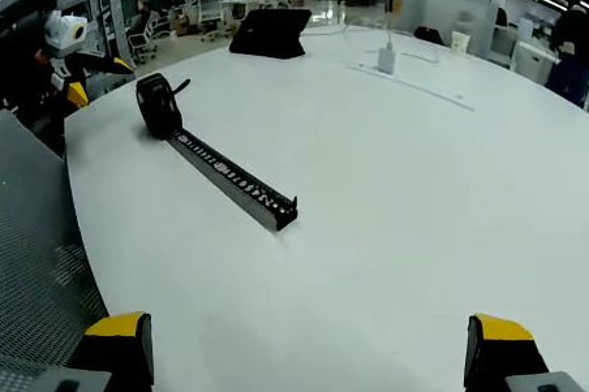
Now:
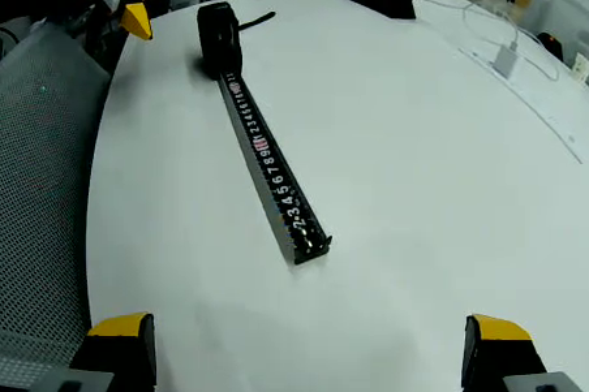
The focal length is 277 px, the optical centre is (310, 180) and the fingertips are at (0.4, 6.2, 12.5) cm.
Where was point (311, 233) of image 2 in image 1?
[281, 204]
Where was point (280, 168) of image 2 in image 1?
[242, 176]
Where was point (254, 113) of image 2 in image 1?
[207, 150]
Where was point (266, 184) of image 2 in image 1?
[237, 188]
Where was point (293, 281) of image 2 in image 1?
[281, 243]
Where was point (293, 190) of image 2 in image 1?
[257, 185]
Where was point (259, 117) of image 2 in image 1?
[212, 151]
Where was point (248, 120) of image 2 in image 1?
[204, 156]
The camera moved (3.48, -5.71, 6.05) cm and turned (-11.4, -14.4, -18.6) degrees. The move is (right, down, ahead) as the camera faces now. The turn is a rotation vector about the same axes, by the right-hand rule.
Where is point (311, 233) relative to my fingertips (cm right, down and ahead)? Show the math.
Same point in image 1: (281, 204)
Lens distortion: small
Without the rotation = (281, 204) rotated by (11.4, 14.4, 18.6) degrees = (353, 150)
Disparity in y = 150 - 233 = -83 px
Pixels from centre = 150 - 180 = -30 px
Depth = (focal length × move down - pixels from centre × move ahead) / disparity = (277 × (-5.71) - (-30) × 6.05) / (-83) = (-1581.67 - (-181.5)) / (-83) = -1400.17 / (-83) = 16.9 cm
Right of the camera = (x - centre x) × depth / focal length = (311 - 310) × 16.9 / 277 = 0.1 cm
Down from the camera = (y - centre y) × depth / focal length = (233 - 180) × 16.9 / 277 = 3.2 cm
Offset = (right, down, depth) - fingertips = (0.1, 3.2, 16.9) - (0.4, 6.2, 12.5) = (-0.3, -3.0, 4.4) cm
Would the fingertips close on that exact spot? no
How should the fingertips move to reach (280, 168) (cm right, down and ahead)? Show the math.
Same point in image 1: (242, 176)
Lens distortion: small
Without the rotation = (242, 176) rotated by (11.4, 14.4, 18.6) degrees = (325, 111)
Disparity in y = 111 - 168 = -57 px
Pixels from centre = 111 - 180 = -69 px
Depth = (focal length × move down - pixels from centre × move ahead) / disparity = (277 × (-5.71) - (-69) × 6.05) / (-57) = (-1581.67 - (-417.45)) / (-57) = -1164.22 / (-57) = 20.4 cm
Right of the camera = (x - centre x) × depth / focal length = (280 - 310) × 20.4 / 277 = -2.2 cm
Down from the camera = (y - centre y) × depth / focal length = (168 - 180) × 20.4 / 277 = -0.9 cm
Offset = (right, down, depth) - fingertips = (-2.2, -0.9, 20.4) - (0.4, 6.2, 12.5) = (-2.6, -7.1, 7.9) cm
Would the fingertips close on that exact spot? no
